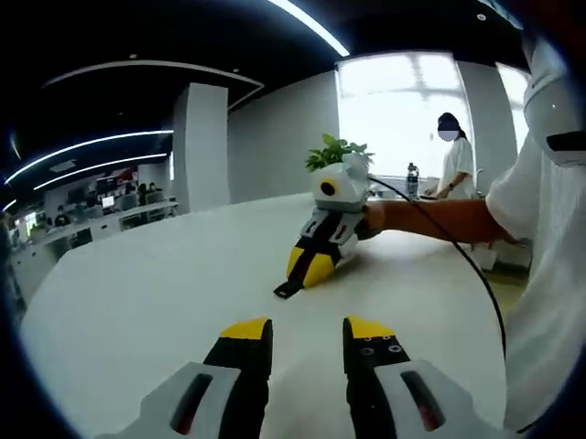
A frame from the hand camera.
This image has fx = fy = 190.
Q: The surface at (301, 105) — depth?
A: 2551 millimeters from the camera.
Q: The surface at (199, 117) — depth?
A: 2282 millimeters from the camera.
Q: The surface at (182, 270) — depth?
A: 277 millimeters from the camera.
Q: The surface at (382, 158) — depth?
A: 2116 millimeters from the camera.
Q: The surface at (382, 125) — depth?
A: 2006 millimeters from the camera.
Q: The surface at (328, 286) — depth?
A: 230 millimeters from the camera.
